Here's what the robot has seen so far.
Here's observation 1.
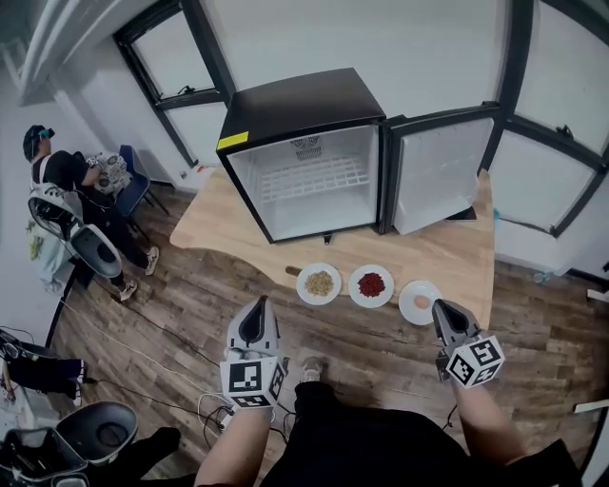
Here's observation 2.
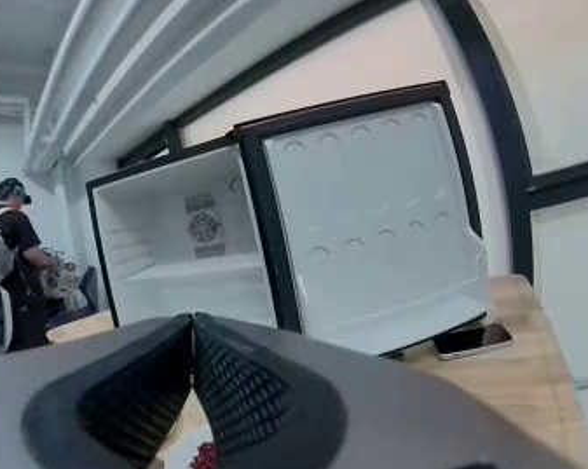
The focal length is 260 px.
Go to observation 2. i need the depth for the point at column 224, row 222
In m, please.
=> 0.694
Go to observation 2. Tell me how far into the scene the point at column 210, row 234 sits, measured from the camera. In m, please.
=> 0.695
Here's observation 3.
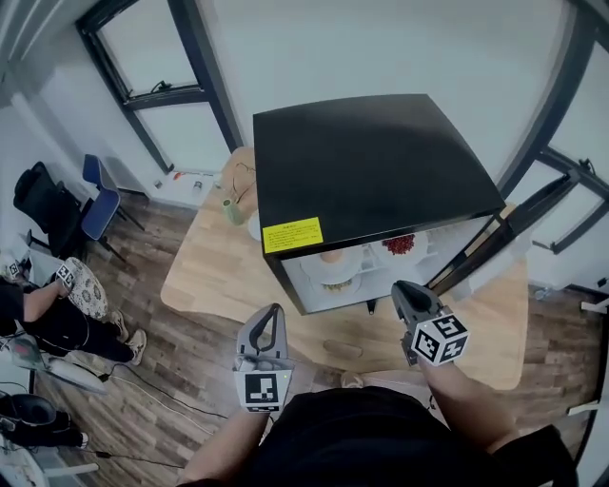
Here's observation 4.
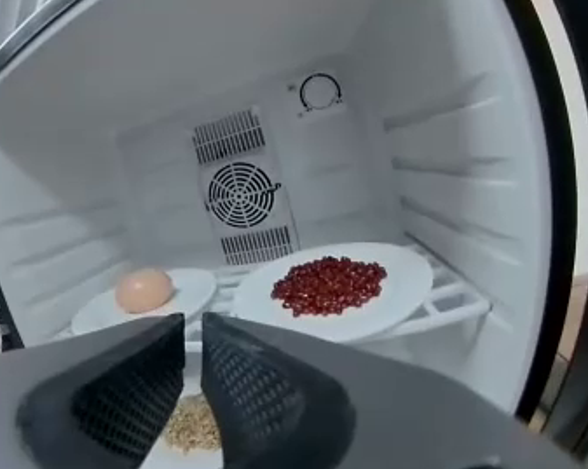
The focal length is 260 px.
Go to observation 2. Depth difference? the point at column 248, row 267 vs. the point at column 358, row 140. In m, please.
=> 0.087
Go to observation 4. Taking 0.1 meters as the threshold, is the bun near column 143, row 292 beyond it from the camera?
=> Yep
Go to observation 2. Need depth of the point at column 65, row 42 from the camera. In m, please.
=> 0.669
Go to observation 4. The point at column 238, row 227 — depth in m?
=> 0.326
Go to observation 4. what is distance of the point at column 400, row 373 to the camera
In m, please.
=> 0.076
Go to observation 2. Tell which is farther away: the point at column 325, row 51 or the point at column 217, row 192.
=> point at column 325, row 51
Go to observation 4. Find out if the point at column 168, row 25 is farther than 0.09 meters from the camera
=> Yep
